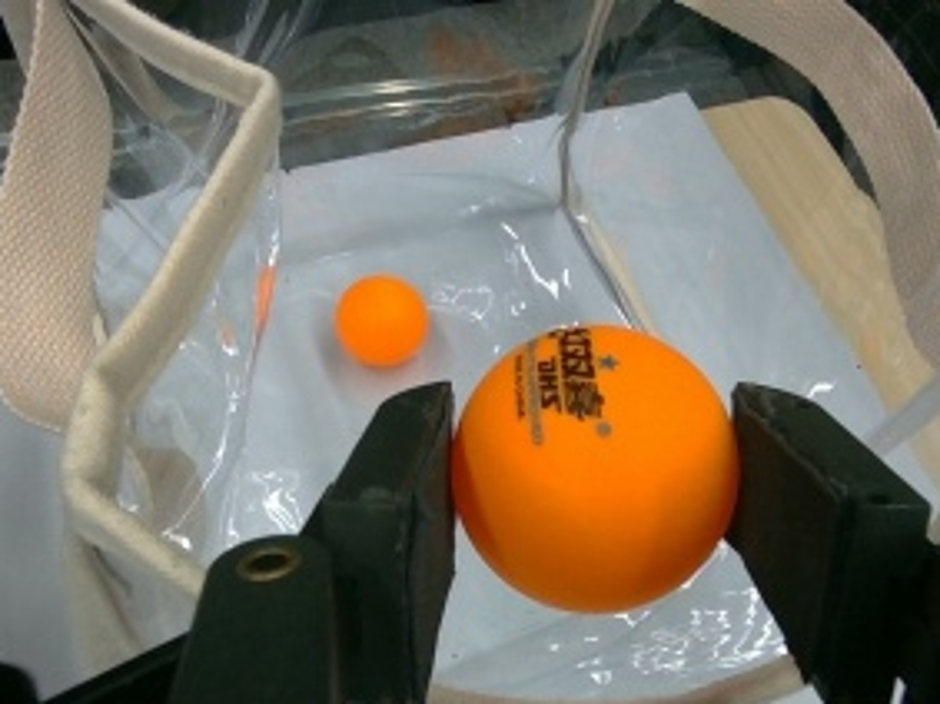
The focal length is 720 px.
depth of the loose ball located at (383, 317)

309 mm

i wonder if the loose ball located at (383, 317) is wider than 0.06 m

No

